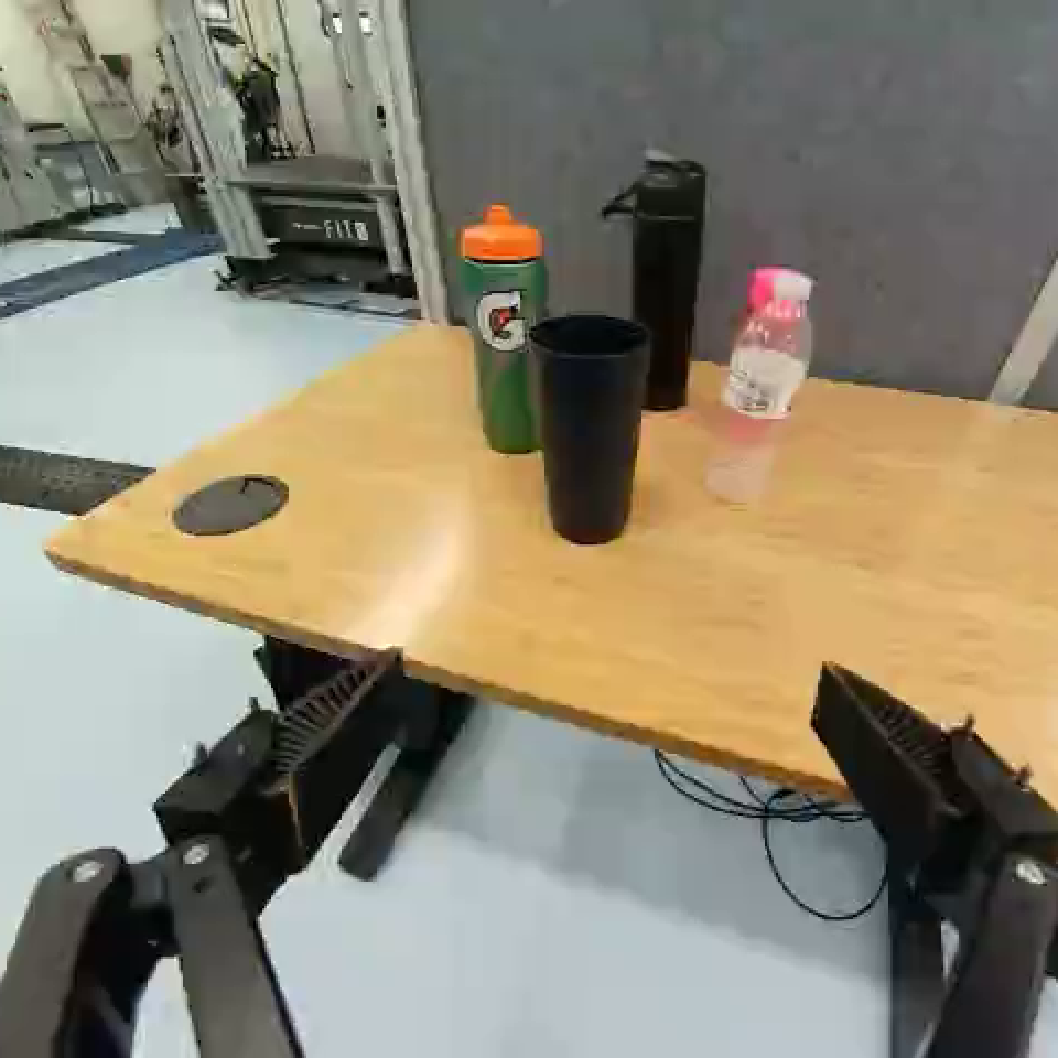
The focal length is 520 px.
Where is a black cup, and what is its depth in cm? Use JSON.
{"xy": [585, 358], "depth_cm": 33.9}
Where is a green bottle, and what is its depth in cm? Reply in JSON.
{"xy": [503, 265], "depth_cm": 44.5}
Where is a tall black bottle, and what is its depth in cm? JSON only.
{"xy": [664, 203], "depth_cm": 51.1}
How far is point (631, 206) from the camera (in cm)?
57.2
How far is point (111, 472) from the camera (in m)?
1.765
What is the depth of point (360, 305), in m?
3.052
